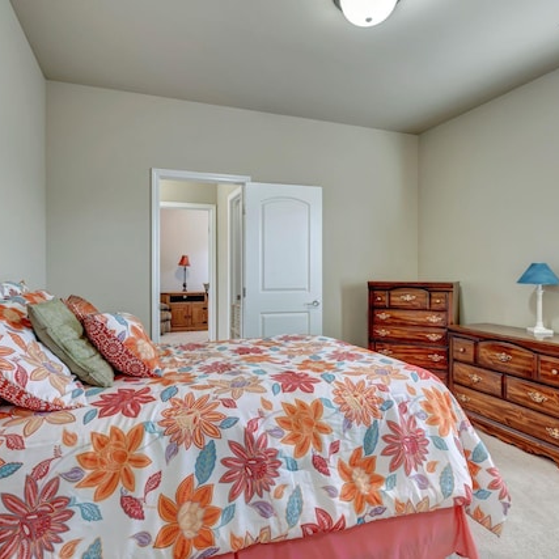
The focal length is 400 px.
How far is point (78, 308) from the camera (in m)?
1.87
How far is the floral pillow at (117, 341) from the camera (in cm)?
165.3
